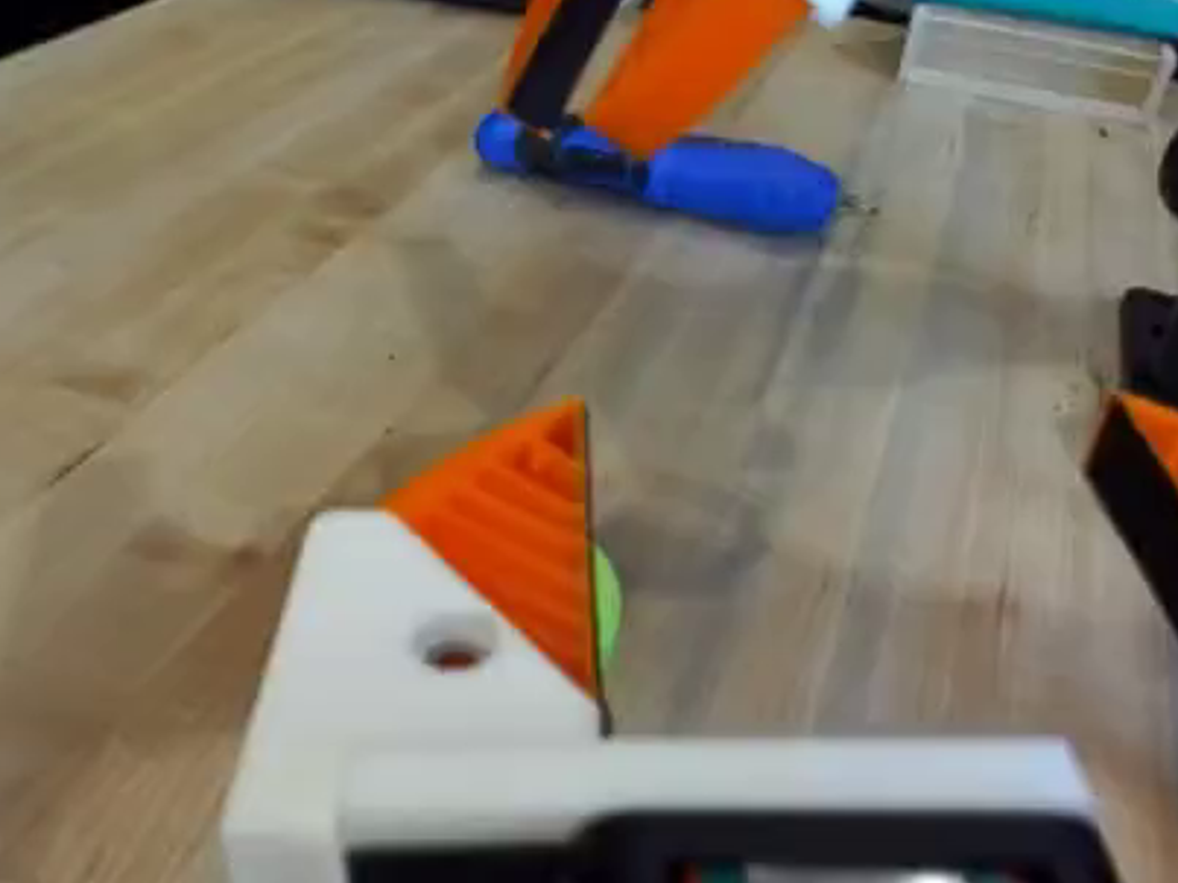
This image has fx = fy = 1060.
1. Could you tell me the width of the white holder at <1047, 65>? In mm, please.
60 millimetres
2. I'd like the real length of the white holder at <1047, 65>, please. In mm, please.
187 millimetres
